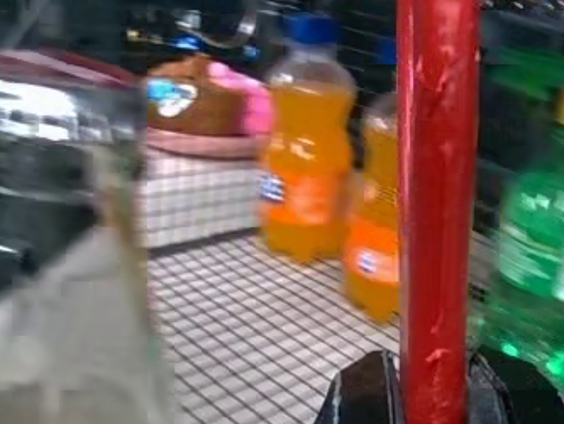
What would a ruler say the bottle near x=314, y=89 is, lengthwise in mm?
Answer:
160 millimetres
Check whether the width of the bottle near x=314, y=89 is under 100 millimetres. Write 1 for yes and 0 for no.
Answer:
1
